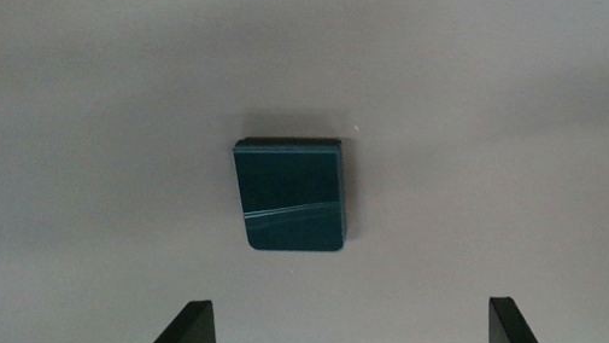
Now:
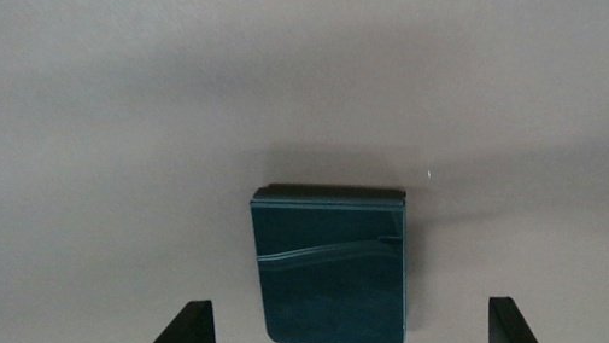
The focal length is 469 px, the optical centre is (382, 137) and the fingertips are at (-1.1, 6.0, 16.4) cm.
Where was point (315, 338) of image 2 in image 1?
[284, 245]
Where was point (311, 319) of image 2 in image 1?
[279, 230]
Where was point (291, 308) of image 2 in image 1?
[264, 223]
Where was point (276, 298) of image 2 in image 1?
[254, 216]
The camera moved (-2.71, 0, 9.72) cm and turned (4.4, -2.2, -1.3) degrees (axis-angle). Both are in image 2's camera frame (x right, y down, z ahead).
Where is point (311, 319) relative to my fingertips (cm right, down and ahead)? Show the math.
Match in image 1: (279, 230)
Lens distortion: small
Without the rotation = (279, 230) rotated by (-4.4, 2.2, 1.3) degrees = (294, 265)
Parallax in y = 265 − 319 = -54 px
Pixels from centre = 265 − 137 = 128 px
Depth = (focal length × move down − pixels from centre × move ahead) ÷ parallax = (469 × 0 − 128 × 9.72) ÷ (-54) = (0 − 1244.16) ÷ (-54) = -1244.16 ÷ (-54) = 23.0 cm
Right of the camera = (x − centre x) × depth ÷ focal length = (311 − 382) × 23.0 ÷ 469 = -3.5 cm
Down from the camera = (y − centre y) × depth ÷ focal length = (319 − 137) × 23.0 ÷ 469 = 8.9 cm
Offset = (right, down, depth) − fingertips = (-3.5, 8.9, 23.0) − (-1.1, 6.0, 16.4) = (-2.4, 2.9, 6.6) cm
Would closing now pinch that exact spot? no
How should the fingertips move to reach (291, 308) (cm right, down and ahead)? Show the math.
Match in image 1: (264, 223)
Lens distortion: small
Without the rotation = (264, 223) rotated by (-4.4, 2.2, 1.3) degrees = (279, 257)
Parallax in y = 257 − 308 = -51 px
Pixels from centre = 257 − 137 = 120 px
Depth = (focal length × move down − pixels from centre × move ahead) ÷ parallax = (469 × 0 − 120 × 9.72) ÷ (-51) = (0 − 1166.4) ÷ (-51) = -1166.4 ÷ (-51) = 22.9 cm
Right of the camera = (x − centre x) × depth ÷ focal length = (291 − 382) × 22.9 ÷ 469 = -4.4 cm
Down from the camera = (y − centre y) × depth ÷ focal length = (308 − 137) × 22.9 ÷ 469 = 8.3 cm
Offset = (right, down, depth) − fingertips = (-4.4, 8.3, 22.9) − (-1.1, 6.0, 16.4) = (-3.3, 2.3, 6.5) cm
Would closing now pinch that exact spot? no
